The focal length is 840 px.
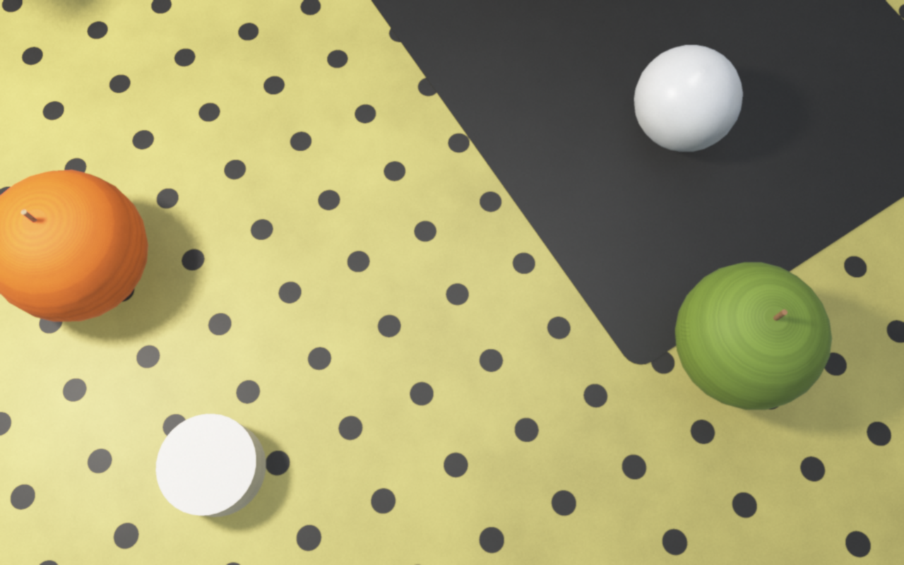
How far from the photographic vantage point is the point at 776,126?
1.587 ft

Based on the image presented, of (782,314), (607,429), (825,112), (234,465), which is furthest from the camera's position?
(825,112)

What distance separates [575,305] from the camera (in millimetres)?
452

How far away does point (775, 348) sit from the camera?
37.8 centimetres

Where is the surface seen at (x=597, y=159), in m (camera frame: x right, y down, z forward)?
(0.083, -0.070, 0.477)

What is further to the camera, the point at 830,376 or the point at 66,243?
the point at 830,376

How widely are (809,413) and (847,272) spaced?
0.083 m

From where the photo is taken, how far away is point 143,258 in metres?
0.426

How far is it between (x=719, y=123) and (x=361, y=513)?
272 millimetres

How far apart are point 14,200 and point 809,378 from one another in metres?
0.382

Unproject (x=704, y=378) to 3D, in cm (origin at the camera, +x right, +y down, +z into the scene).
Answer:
(12.0, 4.6, 39.9)

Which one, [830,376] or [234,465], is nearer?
[234,465]

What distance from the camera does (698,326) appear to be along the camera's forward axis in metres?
0.395

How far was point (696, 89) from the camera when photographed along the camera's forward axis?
42.9cm

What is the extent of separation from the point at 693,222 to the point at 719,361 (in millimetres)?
106

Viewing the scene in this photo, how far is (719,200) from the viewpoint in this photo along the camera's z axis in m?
0.470

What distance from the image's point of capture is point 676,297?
1.485 ft

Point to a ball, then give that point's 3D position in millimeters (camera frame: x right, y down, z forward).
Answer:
(688, 98), at (121, -94, 430)
